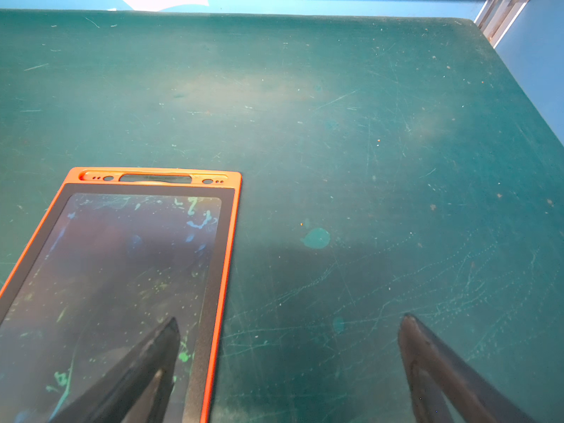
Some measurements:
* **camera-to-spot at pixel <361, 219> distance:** 19.1 cm.
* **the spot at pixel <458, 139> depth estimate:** 23.4 cm.
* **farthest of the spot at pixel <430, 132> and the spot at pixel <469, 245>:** The spot at pixel <430, 132>.
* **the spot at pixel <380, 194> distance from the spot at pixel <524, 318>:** 11.9 cm.
